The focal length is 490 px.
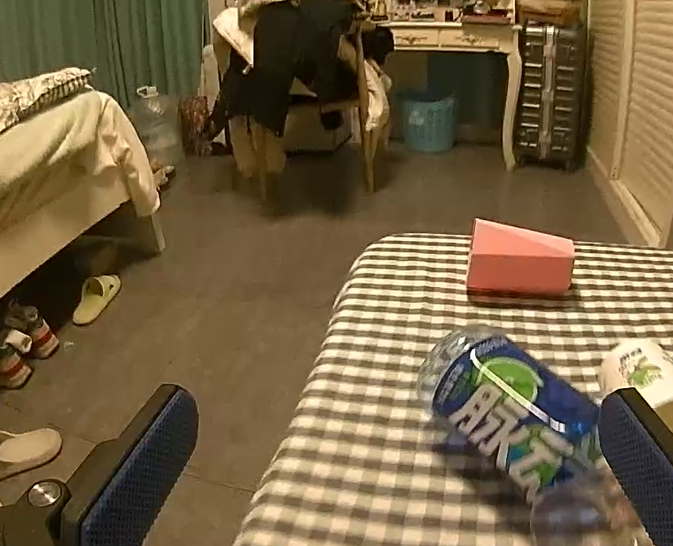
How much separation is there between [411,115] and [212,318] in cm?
160.5

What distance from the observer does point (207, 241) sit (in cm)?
173.4

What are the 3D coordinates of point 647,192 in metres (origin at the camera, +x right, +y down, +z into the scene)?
(0.998, -0.256, 1.332)

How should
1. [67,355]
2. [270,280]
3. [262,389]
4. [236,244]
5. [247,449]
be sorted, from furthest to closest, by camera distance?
[236,244] → [270,280] → [67,355] → [262,389] → [247,449]

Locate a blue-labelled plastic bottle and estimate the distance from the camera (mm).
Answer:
(512, 415), 230 mm

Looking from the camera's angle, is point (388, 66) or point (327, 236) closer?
point (327, 236)

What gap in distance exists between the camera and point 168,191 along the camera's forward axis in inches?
87.97

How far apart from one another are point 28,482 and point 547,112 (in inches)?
92.24

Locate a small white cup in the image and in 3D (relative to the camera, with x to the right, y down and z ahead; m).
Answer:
(663, 391), at (0.173, 0.067, 0.215)

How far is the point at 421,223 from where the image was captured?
1.757 metres

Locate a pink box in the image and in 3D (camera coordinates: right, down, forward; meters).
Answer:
(520, 260), at (0.157, -0.010, 0.400)

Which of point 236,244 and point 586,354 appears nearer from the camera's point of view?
point 586,354

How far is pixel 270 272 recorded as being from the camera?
151.6cm

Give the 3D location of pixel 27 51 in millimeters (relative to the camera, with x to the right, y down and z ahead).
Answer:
(-1962, -1312, 2351)

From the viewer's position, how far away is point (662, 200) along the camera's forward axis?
1.180 metres

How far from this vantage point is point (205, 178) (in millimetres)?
2371

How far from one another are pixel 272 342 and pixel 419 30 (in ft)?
5.256

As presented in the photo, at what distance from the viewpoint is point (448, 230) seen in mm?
1684

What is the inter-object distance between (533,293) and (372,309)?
0.492 ft

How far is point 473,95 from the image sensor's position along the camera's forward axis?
7.873ft
